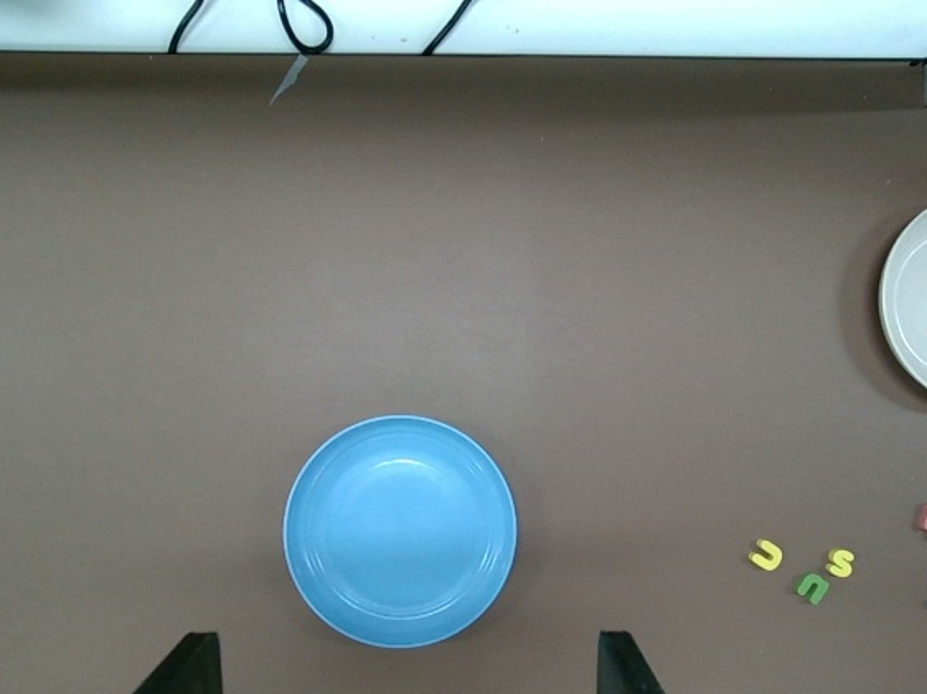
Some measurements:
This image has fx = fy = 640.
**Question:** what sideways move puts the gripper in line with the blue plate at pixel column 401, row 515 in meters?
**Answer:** left 0.034

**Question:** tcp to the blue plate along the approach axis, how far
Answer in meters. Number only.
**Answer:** 0.390

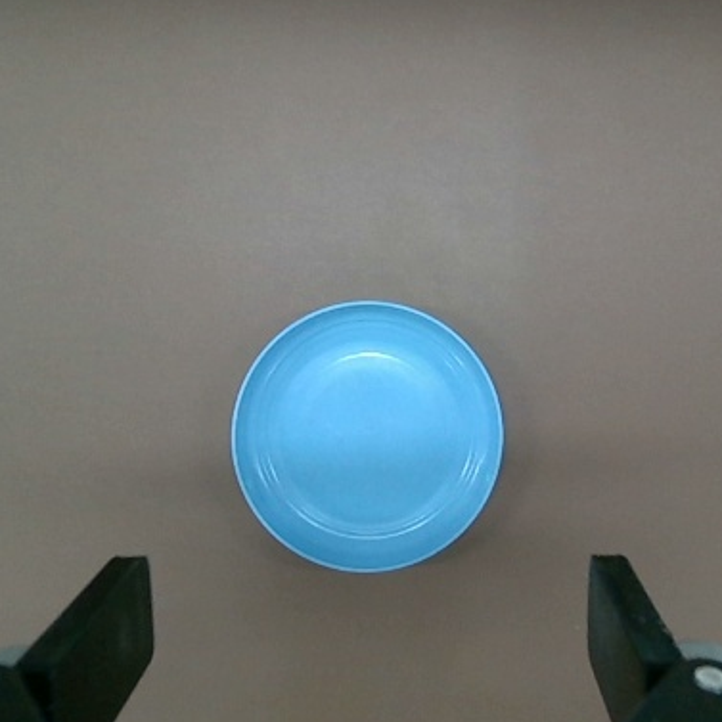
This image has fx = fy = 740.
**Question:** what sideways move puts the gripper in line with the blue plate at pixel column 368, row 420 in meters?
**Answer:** left 0.029

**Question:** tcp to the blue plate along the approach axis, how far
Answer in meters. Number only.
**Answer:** 0.388

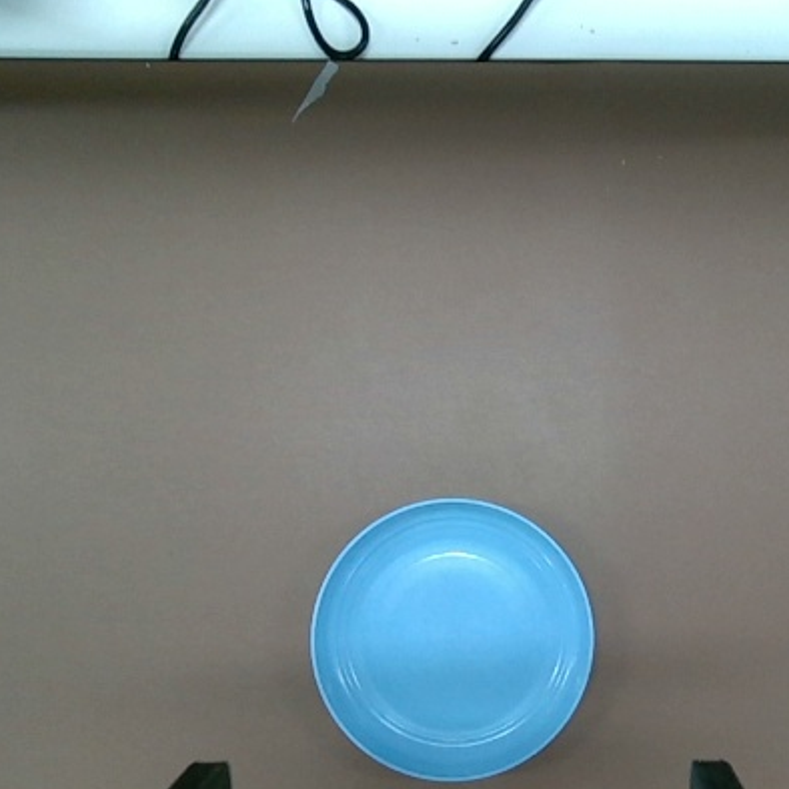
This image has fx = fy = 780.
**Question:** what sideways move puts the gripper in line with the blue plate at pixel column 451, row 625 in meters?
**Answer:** left 0.034

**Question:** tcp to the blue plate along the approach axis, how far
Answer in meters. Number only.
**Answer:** 0.389

